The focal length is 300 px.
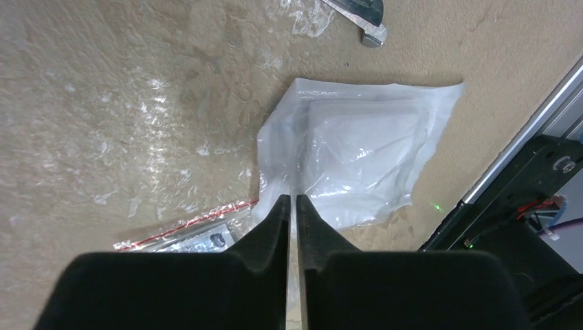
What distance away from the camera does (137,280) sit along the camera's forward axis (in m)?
0.03

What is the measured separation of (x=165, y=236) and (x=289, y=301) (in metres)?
0.14

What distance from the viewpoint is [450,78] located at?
0.16 metres

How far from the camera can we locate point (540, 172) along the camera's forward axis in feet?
0.76

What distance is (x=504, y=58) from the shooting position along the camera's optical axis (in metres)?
0.16

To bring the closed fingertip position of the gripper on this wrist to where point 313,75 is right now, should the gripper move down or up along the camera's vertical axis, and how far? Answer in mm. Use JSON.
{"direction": "up", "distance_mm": 57}

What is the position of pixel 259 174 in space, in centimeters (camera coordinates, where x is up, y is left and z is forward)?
(-0.2, 2.0, 15.8)

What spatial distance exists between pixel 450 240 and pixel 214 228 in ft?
0.68

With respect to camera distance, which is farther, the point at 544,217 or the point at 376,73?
the point at 544,217

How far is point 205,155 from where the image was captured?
142 mm

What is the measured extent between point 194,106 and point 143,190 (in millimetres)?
52

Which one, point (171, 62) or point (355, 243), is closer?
point (171, 62)

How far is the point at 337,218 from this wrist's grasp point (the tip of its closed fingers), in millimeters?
44

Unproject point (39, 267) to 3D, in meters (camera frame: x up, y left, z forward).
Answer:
(-0.051, 0.136, 0.155)

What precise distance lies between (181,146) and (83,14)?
58mm

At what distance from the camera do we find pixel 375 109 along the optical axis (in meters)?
0.15

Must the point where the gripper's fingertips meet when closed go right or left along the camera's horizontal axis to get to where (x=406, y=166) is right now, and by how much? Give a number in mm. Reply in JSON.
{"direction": "right", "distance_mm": 66}

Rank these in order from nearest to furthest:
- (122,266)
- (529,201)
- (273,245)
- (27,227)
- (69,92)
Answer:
(122,266), (273,245), (69,92), (27,227), (529,201)

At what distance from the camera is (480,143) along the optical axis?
0.20 metres

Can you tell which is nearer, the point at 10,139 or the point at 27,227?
the point at 10,139

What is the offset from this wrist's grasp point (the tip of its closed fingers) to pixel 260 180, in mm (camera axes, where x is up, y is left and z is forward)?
(10, 18, 11)

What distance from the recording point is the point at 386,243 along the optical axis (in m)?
0.25

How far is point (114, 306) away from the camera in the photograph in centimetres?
3.1

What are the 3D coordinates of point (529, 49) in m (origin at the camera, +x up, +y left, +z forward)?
(0.066, -0.127, 0.161)

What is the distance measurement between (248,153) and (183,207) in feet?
0.15

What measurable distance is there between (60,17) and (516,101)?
9.10 inches

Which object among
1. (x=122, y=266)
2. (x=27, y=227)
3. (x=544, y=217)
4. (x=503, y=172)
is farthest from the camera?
(x=544, y=217)
